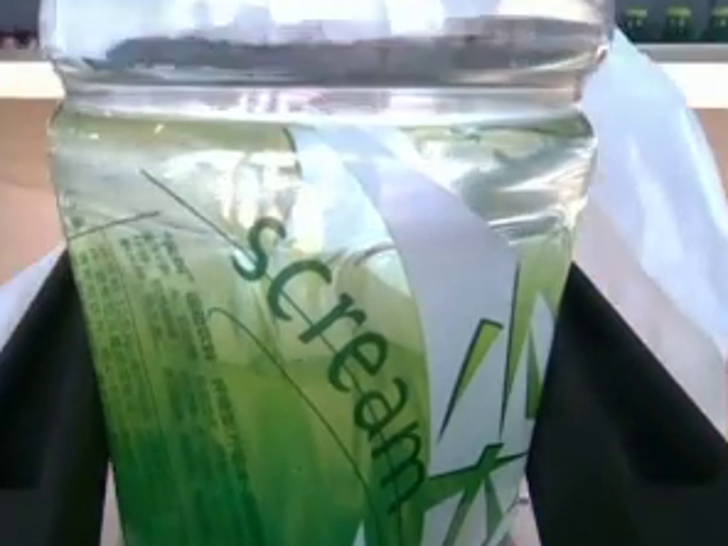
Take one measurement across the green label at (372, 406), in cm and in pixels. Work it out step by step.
Physical size ≈ 5.0 cm
Edges: (105, 393), (532, 415)
Size in the image = √((532 − 105)² + (415 − 393)²) = 428 px
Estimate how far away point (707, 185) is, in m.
0.169
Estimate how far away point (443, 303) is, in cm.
8.2
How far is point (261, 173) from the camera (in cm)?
7.8
